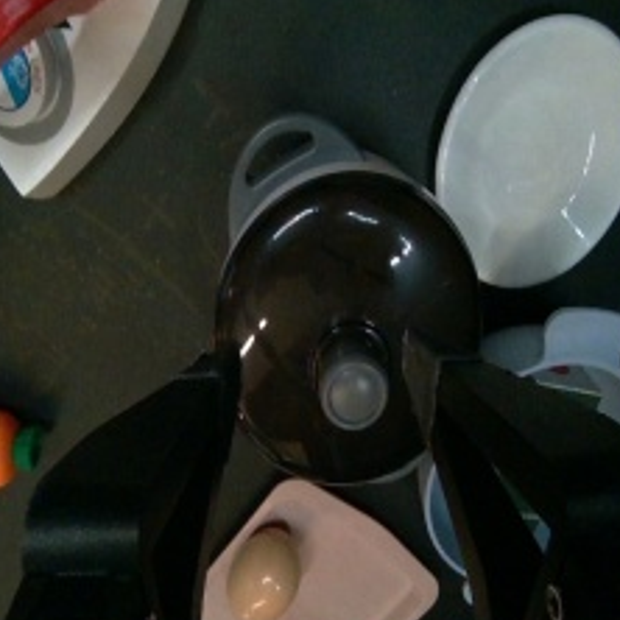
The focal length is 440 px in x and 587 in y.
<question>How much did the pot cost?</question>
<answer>Can't tell from the photo</answer>
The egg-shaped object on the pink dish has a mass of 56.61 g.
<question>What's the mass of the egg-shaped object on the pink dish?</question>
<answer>The egg-shaped object has a mass of 56.61 g.</answer>
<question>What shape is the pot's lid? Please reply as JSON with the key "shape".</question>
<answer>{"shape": "round"}</answer>
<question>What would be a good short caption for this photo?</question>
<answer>Gripper reaching for a pot lid</answer>
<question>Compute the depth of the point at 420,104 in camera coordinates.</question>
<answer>0.212 m</answer>
